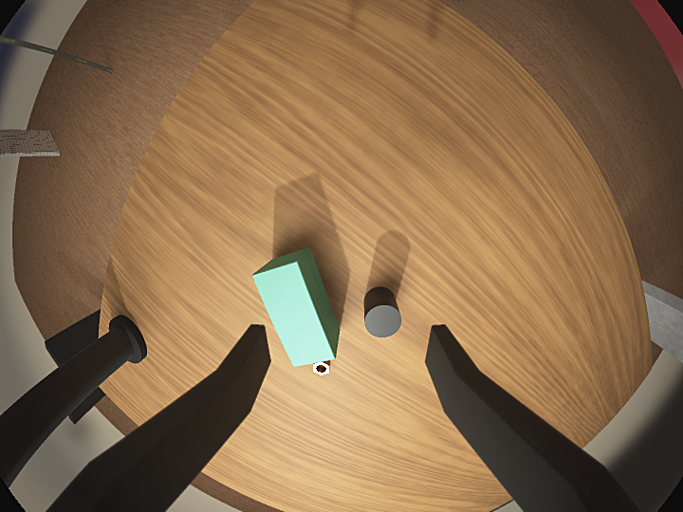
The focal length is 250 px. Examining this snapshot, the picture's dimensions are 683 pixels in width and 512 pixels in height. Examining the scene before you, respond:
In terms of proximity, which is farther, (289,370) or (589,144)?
(589,144)

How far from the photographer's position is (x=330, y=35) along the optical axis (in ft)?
0.668

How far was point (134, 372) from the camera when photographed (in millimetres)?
346

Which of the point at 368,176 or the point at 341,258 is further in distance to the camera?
the point at 341,258

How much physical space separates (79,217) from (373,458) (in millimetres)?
2552

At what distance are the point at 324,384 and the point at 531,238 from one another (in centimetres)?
31.9

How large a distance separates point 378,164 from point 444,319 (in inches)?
7.34

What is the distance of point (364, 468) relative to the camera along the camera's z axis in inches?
13.98

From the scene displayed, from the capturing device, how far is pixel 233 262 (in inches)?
10.70

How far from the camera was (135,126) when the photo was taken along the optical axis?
1104mm

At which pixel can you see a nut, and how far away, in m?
[321,369], 0.294 m

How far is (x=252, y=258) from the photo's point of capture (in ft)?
0.883

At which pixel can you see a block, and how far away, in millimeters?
(299, 307), 215 millimeters

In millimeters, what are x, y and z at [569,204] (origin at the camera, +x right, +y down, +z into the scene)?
(291, -66, 225)

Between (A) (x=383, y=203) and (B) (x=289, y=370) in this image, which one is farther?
(B) (x=289, y=370)

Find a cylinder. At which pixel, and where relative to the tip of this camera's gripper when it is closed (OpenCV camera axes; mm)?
(381, 312), offset (34, 14, 125)

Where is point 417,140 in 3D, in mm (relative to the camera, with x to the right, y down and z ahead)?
(77, -116, 228)

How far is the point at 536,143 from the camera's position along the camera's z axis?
0.214m

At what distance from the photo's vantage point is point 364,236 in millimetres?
255

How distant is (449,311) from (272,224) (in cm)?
21.9
